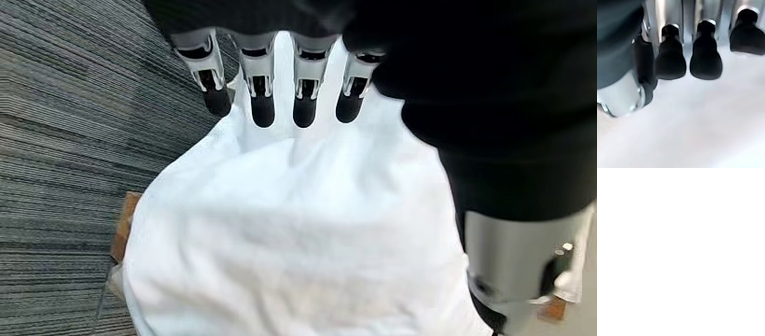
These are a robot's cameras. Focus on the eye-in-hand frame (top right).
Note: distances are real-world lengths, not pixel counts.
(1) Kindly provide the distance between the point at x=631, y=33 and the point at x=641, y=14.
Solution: 9 millimetres
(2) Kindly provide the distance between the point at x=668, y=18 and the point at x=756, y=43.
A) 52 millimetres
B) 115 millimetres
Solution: A) 52 millimetres
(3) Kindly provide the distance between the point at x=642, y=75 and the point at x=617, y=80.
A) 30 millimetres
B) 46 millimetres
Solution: A) 30 millimetres
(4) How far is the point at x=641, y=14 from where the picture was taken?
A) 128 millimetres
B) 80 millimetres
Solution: B) 80 millimetres
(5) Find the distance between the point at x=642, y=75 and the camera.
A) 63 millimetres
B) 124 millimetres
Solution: B) 124 millimetres
